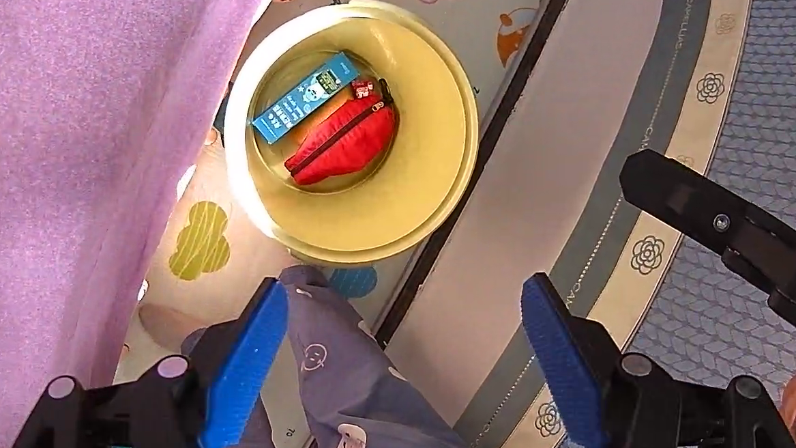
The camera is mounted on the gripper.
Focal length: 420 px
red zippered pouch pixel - (346,148)
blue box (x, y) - (305,104)
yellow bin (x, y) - (451,192)
